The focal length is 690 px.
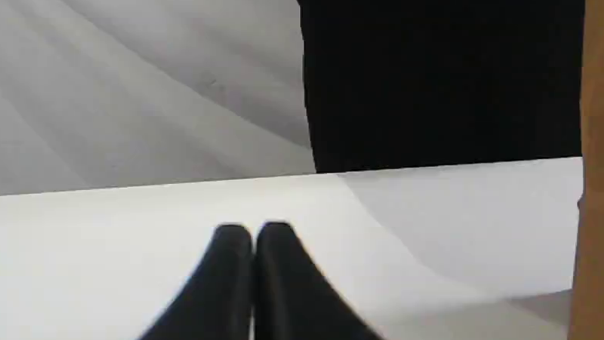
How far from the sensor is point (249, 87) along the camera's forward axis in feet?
4.210

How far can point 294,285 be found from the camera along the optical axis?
95 millimetres

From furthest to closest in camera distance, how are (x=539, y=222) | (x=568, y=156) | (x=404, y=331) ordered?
(x=568, y=156) > (x=539, y=222) > (x=404, y=331)

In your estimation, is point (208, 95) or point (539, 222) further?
point (208, 95)

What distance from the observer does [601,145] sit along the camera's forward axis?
33.7cm

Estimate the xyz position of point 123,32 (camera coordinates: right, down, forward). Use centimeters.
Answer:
(-32.0, -24.6, 121.0)

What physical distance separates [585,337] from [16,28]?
3.565 feet

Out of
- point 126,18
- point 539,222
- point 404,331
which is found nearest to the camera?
point 404,331

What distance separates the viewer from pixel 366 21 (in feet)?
2.345

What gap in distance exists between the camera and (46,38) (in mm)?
1198

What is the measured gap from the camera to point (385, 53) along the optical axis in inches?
28.54

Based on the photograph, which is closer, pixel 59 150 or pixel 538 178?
pixel 538 178

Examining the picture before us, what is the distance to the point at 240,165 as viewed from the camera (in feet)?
4.456

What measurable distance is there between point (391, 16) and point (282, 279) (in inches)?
25.11

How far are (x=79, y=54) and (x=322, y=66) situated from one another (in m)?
0.623

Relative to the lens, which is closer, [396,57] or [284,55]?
[396,57]

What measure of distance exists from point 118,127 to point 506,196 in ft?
2.713

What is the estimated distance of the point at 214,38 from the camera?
48.49 inches

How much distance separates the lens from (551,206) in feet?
2.137

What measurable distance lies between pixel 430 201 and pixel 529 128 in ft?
0.542

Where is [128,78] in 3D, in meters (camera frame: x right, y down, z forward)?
(-0.320, -0.169, 1.250)

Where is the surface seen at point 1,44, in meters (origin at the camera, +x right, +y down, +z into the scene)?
(-0.538, -0.224, 1.193)

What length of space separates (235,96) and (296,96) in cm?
11.6
